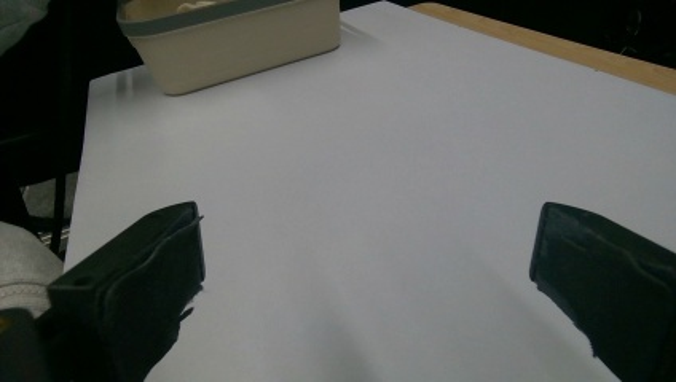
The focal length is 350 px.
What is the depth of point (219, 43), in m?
0.40
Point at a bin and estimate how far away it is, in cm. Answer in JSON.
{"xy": [231, 40], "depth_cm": 40.0}
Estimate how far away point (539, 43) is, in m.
0.46
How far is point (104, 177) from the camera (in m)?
0.31
